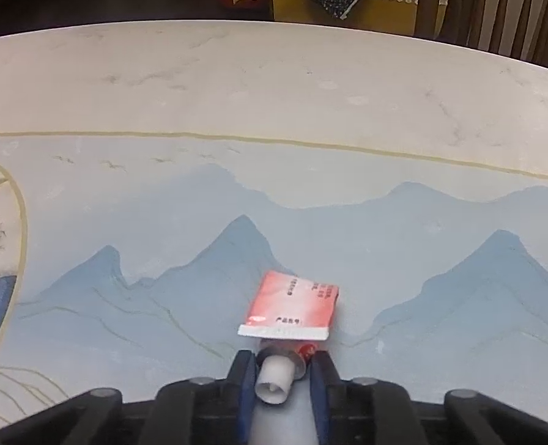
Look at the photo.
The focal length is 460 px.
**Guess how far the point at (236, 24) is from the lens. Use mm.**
I'd say 394 millimetres.

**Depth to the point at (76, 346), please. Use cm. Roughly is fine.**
18 centimetres or so.

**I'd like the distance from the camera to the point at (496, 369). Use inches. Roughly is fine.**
Close to 7 inches.

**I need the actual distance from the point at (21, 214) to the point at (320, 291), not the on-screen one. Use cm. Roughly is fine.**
About 18 centimetres apart.

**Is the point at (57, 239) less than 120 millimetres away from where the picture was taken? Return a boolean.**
false

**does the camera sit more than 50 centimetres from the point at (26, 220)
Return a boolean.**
false

